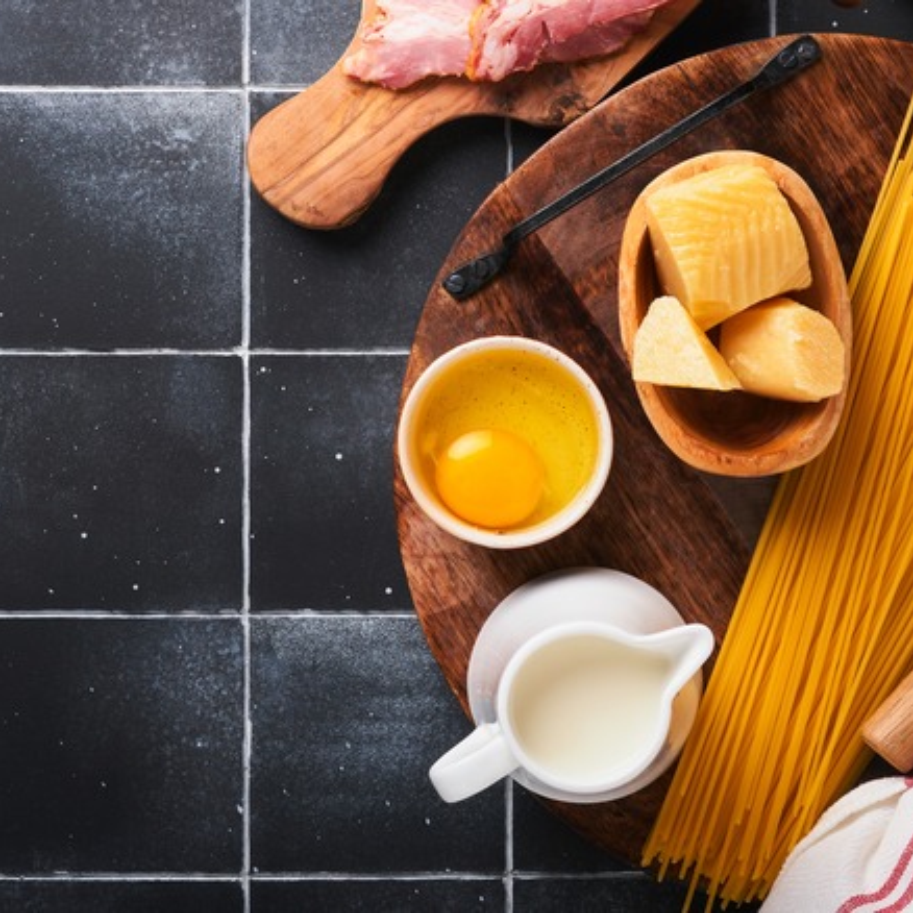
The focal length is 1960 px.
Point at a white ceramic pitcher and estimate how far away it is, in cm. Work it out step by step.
Position in the image: (578, 691)
Endpoints: (436, 788), (680, 618)
Apparent size = √((680 - 436)² + (788 - 618)²) = 297 px
Actual size ≈ 9.3 cm
Depth = focal length · actual size / apparent size = 1960 · 9.3 / 297 = 61.4 cm
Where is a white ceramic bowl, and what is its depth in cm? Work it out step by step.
Position in the image: (426, 472)
Endpoints: (401, 424), (607, 476)
Apparent size = √((607 - 401)² + (476 - 424)²) = 212 px
Actual size ≈ 6.8 cm
Depth = focal length · actual size / apparent size = 1960 · 6.8 / 212 = 62.9 cm
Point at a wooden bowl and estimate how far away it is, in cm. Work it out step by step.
Position in the image: (736, 413)
Endpoints: (724, 151), (749, 476)
Apparent size = √((749 - 724)² + (476 - 151)²) = 326 px
Actual size ≈ 10.2 cm
Depth = focal length · actual size / apparent size = 1960 · 10.2 / 326 = 61.3 cm
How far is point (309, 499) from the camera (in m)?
0.766
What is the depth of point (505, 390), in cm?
64.2
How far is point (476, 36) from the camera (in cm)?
71.1
